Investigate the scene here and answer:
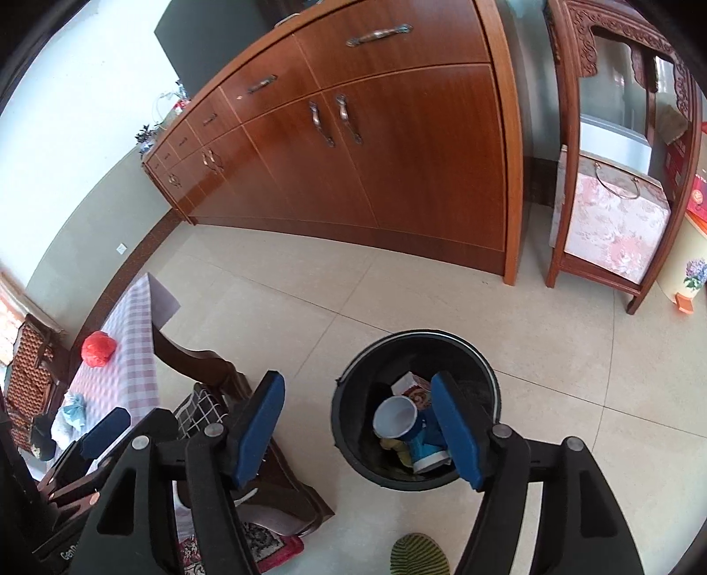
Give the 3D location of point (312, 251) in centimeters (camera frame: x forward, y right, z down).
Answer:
(105.8, -17.5, -21.4)

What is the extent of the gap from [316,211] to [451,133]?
0.594 metres

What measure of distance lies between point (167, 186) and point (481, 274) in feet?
7.157

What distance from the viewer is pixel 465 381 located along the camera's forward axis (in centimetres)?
43.8

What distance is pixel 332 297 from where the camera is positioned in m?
0.870

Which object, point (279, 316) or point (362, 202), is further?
point (279, 316)

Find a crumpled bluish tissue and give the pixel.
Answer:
(74, 408)

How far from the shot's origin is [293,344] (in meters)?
0.812

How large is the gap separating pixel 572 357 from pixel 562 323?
97 mm

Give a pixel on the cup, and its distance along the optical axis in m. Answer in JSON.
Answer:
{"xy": [397, 418], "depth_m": 0.446}

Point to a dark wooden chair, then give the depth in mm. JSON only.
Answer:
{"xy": [212, 367], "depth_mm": 652}

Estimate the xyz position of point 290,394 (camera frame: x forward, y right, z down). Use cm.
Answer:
(71.0, -18.5, 25.0)

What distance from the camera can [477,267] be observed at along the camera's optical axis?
0.722m

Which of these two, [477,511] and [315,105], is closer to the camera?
[477,511]

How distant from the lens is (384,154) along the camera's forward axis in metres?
0.570

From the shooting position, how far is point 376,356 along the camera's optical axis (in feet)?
1.429

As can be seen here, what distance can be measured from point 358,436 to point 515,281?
581mm

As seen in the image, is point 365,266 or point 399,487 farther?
point 365,266

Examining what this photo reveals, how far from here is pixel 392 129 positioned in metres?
0.498

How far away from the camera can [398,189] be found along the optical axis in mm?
647
